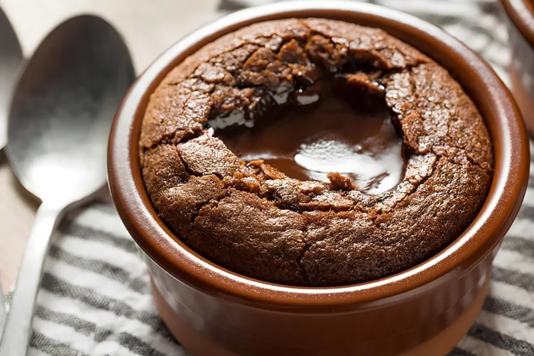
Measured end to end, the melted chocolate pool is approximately forty-two millimetres.
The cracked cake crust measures seventy-five millimetres across.
